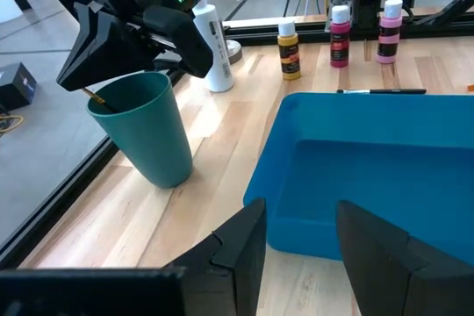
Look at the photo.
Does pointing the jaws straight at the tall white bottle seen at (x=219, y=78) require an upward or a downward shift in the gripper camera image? up
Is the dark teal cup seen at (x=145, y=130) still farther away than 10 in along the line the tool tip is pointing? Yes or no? no
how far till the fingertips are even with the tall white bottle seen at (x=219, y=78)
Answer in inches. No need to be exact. 16 in
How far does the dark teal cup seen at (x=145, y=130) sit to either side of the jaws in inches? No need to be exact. 6 in to the left
